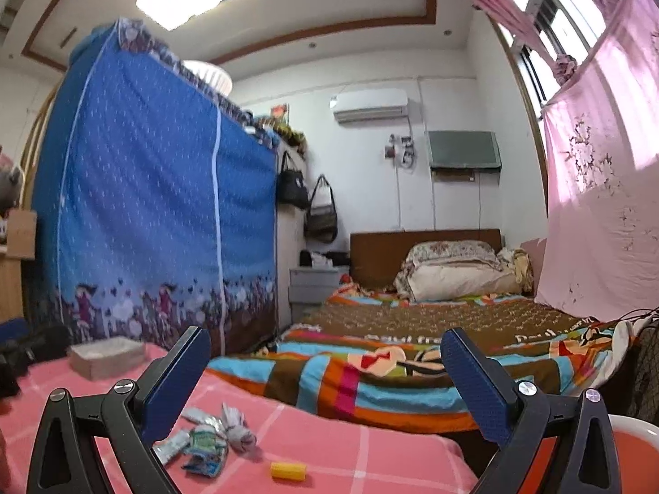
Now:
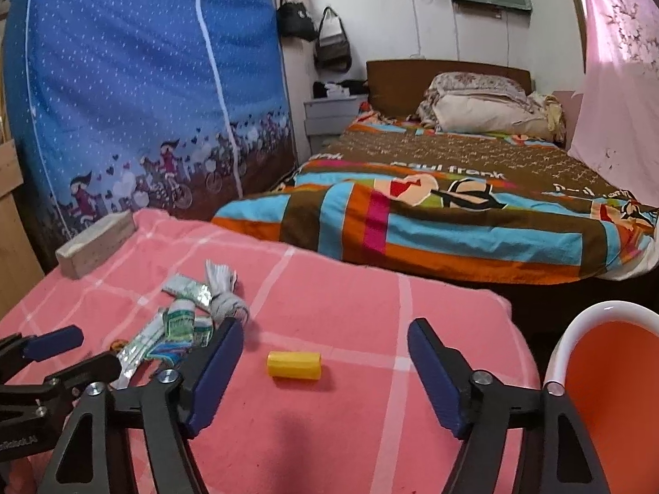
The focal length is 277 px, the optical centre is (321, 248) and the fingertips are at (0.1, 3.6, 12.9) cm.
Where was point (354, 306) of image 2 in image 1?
[328, 443]
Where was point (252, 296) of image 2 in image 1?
[255, 430]
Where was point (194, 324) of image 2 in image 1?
[215, 441]
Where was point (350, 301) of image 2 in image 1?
[325, 440]
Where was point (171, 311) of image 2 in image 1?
[197, 431]
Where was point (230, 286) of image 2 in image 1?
[240, 422]
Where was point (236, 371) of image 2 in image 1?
[245, 471]
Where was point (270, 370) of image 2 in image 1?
[272, 472]
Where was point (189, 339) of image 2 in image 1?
[212, 449]
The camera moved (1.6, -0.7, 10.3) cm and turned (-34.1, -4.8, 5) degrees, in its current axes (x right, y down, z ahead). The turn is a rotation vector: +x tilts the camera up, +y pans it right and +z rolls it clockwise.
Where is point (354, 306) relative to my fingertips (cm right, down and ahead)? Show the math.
Match in image 1: (328, 443)
Lens distortion: too large to triangulate
Depth ≈ 18.8 cm
Right of the camera = (x - centre x) * depth / focal length = (354 - 321) * 18.8 / 277 = 2.2 cm
Down from the camera = (y - centre y) * depth / focal length = (306 - 248) * 18.8 / 277 = 3.9 cm
Offset = (right, down, depth) - fingertips = (2.2, 3.9, 18.8) - (0.1, 3.6, 12.9) = (2.1, 0.3, 5.9) cm
Between the fingers? no
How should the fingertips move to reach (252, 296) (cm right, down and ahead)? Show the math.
Match in image 1: (255, 430)
Lens distortion: too large to triangulate
Depth ≈ 20.2 cm
Right of the camera ≈ -5.2 cm
Down from the camera ≈ 3.6 cm
Offset = (right, down, depth) - fingertips = (-5.2, 3.6, 20.2) - (0.1, 3.6, 12.9) = (-5.3, 0.0, 7.3) cm
Between the fingers? no
